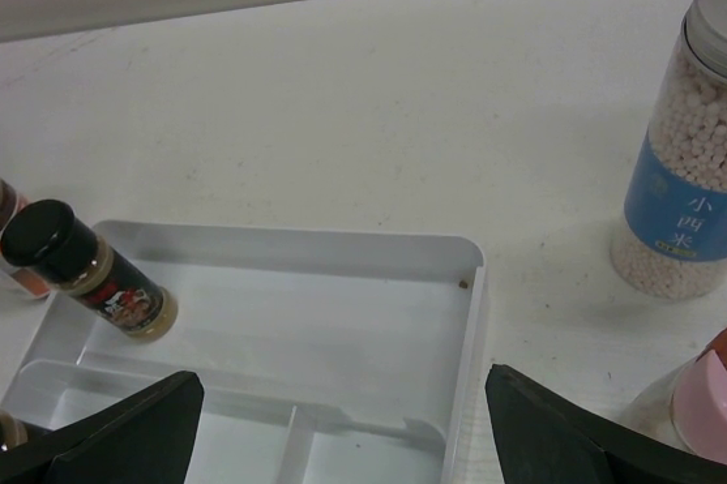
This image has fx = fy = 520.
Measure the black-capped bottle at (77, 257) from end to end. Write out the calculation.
True size: about 10.8 cm
Endpoints: (13, 218), (175, 317)
Apparent size = sqrt((175 - 13)^2 + (317 - 218)^2) = 190 px
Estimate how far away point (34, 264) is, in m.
0.254
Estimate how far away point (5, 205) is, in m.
0.332
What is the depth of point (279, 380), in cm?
30.4
